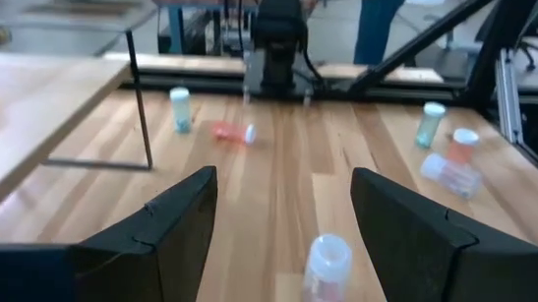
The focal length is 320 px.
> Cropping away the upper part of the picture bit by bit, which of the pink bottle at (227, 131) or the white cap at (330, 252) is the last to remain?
The white cap.
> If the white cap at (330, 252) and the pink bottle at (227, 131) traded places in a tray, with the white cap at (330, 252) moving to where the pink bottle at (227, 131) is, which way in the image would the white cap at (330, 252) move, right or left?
Left.
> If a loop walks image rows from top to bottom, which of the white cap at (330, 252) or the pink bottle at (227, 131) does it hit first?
The pink bottle.
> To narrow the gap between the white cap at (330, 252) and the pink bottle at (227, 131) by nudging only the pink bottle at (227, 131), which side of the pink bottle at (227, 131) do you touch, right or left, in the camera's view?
Left.
